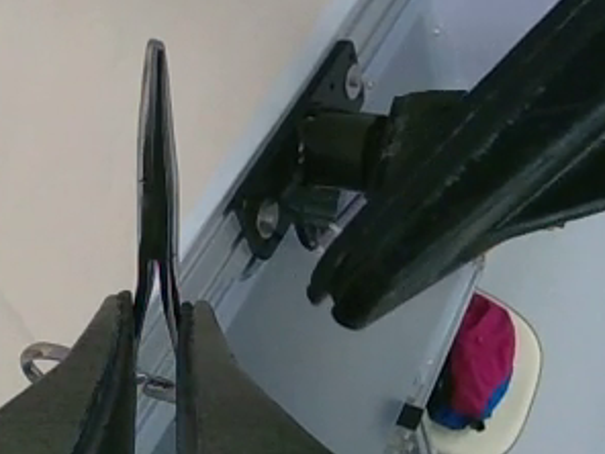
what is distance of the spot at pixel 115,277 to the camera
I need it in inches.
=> Approx. 18.4 inches.
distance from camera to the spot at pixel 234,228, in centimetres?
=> Approx. 57.9 centimetres.
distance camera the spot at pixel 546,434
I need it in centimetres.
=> Approx. 256.7 centimetres.
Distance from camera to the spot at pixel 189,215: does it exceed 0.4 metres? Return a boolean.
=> True
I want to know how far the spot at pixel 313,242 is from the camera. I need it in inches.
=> Approx. 26.8 inches.
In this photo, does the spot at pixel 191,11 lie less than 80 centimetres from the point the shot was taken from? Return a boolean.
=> True
